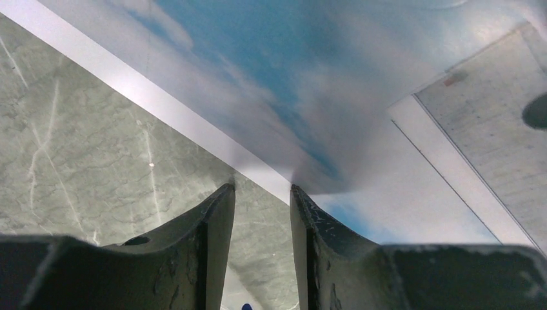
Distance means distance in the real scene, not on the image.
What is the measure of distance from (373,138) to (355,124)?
1.2 centimetres

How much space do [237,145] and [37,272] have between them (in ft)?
0.35

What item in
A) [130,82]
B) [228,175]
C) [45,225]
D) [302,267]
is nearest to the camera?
[302,267]

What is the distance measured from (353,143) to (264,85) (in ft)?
0.16

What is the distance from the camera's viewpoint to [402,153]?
0.13 metres

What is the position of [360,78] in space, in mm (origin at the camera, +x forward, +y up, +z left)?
(113, 32, -36)

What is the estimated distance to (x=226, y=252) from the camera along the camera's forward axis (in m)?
0.13

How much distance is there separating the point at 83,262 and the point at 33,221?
18.6 cm

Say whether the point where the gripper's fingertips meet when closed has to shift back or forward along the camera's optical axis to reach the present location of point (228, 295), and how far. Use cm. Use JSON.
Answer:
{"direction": "forward", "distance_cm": 7.1}

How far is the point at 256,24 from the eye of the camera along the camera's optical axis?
102mm

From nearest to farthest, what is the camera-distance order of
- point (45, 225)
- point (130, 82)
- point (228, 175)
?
point (130, 82) < point (228, 175) < point (45, 225)

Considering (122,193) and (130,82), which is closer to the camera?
(130,82)

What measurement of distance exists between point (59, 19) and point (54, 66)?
20 millimetres

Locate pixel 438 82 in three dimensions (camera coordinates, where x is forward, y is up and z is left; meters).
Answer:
(0.112, 0.030, -0.068)

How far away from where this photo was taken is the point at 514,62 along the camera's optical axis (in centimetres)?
10.7

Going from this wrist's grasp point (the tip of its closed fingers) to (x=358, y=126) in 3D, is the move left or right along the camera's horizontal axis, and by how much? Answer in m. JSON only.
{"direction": "right", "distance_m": 0.045}

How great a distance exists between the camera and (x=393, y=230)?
0.17 metres

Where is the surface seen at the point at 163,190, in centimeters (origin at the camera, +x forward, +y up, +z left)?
(15.5, -1.9, 6.1)

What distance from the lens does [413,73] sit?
11.0 cm

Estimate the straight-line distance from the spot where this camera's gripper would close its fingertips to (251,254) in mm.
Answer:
65

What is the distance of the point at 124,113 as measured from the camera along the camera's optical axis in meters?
0.13

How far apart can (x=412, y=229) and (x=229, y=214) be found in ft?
0.36

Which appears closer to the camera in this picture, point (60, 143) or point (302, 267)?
point (302, 267)

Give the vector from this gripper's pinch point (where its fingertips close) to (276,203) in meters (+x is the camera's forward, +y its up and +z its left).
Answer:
(0.009, -0.009, -0.008)

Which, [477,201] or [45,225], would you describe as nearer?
[477,201]

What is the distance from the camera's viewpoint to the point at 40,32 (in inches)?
4.17

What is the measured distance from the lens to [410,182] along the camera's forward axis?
0.14 metres
